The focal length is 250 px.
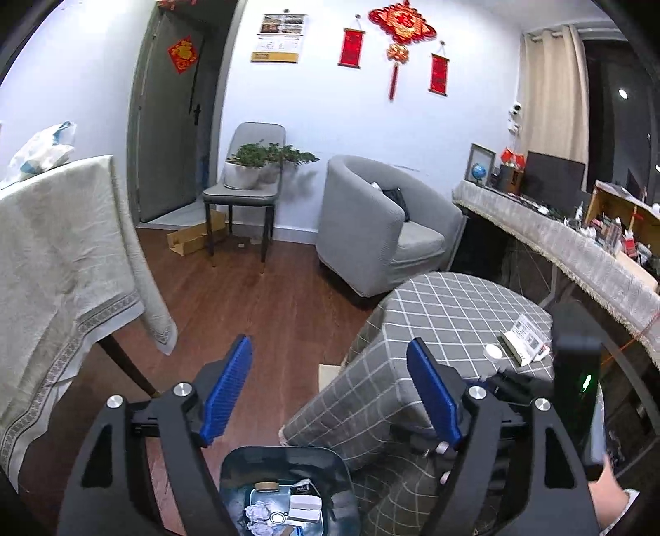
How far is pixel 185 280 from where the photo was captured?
1224 millimetres

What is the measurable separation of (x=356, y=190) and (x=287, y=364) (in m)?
0.770

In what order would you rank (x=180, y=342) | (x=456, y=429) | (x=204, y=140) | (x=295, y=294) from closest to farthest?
(x=456, y=429)
(x=180, y=342)
(x=295, y=294)
(x=204, y=140)

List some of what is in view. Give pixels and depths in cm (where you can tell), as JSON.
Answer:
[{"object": "white round lid", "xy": [493, 353], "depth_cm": 30.0}, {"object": "grey checked cloth", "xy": [446, 313], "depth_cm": 39.1}, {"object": "printed box", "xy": [524, 338], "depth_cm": 31.5}, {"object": "grey armchair", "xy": [380, 223], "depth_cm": 99.8}, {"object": "cluttered sideboard", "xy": [578, 248]}, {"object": "cream cloth", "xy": [54, 256]}]

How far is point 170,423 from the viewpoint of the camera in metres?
0.063

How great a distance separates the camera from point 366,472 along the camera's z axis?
1.250ft

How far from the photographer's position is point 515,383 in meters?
0.165

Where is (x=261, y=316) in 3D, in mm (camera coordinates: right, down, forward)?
(-297, 193, 1103)

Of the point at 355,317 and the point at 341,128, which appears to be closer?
the point at 355,317

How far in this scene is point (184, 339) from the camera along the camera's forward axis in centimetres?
88.4

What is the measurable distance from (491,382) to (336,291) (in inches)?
47.09

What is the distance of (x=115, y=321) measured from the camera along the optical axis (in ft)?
1.048

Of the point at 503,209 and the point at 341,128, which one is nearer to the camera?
the point at 503,209

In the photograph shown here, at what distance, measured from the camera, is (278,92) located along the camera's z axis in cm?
132.8

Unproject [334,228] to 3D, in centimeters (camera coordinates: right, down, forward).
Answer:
(3.2, -22.5, 125.6)

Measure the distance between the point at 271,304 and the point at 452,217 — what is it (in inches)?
43.61

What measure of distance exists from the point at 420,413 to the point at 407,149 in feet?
5.609

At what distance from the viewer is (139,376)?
19.57 inches
